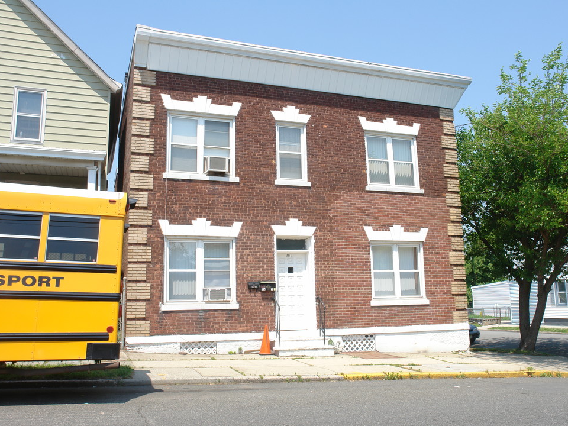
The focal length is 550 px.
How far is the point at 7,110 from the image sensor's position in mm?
13462

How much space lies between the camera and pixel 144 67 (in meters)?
13.7

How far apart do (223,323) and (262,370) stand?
2881mm

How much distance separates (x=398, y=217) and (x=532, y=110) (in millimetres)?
4718

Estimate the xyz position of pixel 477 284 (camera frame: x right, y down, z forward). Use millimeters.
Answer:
(24102, 8864, 67781)

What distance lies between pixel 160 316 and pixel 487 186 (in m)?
11.0

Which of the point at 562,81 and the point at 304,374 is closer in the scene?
the point at 304,374

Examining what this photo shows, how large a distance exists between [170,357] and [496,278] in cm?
1201

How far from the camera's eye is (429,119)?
1650cm

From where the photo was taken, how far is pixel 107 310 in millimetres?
8179

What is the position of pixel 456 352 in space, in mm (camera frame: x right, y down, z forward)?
(4864, 3929, 15379)

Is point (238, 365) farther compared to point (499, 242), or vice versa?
point (499, 242)

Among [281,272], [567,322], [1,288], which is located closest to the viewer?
[1,288]

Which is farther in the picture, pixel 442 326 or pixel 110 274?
pixel 442 326

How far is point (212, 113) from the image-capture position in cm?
1414

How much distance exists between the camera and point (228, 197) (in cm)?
1393

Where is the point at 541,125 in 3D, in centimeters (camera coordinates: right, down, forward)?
(698, -238, 1473)

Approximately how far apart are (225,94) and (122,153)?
4171mm

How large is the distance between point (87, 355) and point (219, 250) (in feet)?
20.1

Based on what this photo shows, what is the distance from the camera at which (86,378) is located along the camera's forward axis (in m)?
9.15

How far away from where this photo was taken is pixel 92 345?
26.2ft

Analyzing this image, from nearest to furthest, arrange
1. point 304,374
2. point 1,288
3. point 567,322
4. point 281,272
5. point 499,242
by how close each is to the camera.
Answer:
point 1,288, point 304,374, point 281,272, point 499,242, point 567,322

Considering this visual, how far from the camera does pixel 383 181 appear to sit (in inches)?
620
